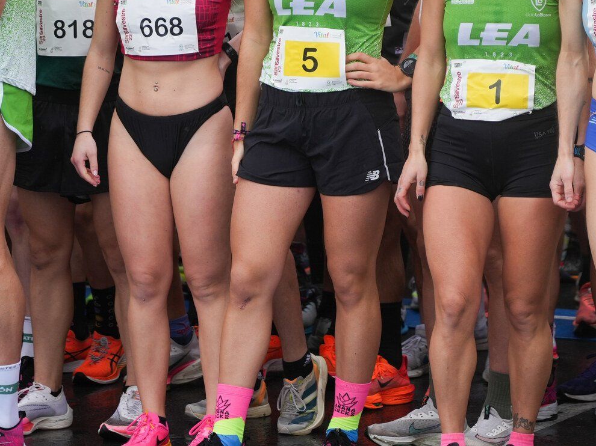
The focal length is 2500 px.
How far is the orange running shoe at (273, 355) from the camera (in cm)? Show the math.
Opposite edges: (275, 334), (264, 375)
Actual size parallel to the image plane ≈ 19.4 cm
Size in the image = sqrt((275 - 264)^2 + (375 - 334)^2) = 42 px
Depth = focal length * actual size / size in the image = 2500 * 19.4 / 42 = 1154.8 cm
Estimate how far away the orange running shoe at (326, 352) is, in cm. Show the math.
Opposite edges: (330, 334), (330, 374)
Actual size parallel to the image plane ≈ 18.0 cm
Size in the image = 374 - 334 = 40 px
Depth = focal length * actual size / size in the image = 2500 * 18.0 / 40 = 1125.0 cm
